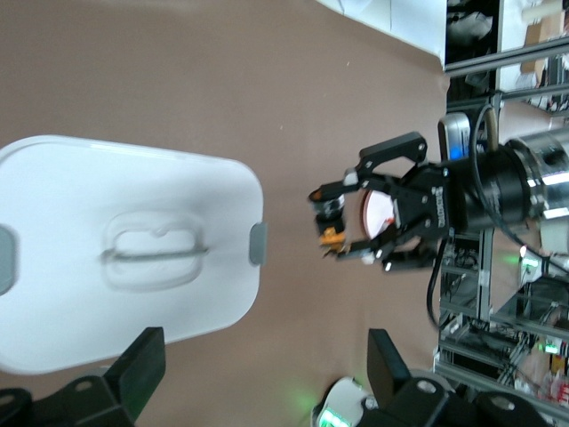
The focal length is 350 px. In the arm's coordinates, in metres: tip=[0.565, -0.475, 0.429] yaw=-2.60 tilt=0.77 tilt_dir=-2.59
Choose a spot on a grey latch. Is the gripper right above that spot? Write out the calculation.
Grey latch: pixel (6, 236)
Spot straight below the gripper: (96, 263)
Offset right in the image: about -0.074 m
Offset up in the image: about 0.039 m
Image right, in the arm's axes = (cos(yaw), sin(yaw)) = (cos(-2.60), sin(-2.60)) = (-0.857, -0.516)
Image up, in the arm's axes = (-sin(yaw), cos(yaw)) = (0.516, -0.857)
Move = offset right * image right + offset up * image up = -0.074 * (-0.857, -0.516) + 0.039 * (0.516, -0.857) = (0.084, 0.005) m
New position = tip + move = (0.565, -0.475) + (0.084, 0.005) = (0.649, -0.470) m
Length of the move = sqrt(0.084^2 + 0.005^2) = 0.084 m
Lined up (within 0.02 m)? 0.084 >= 0.02, so no
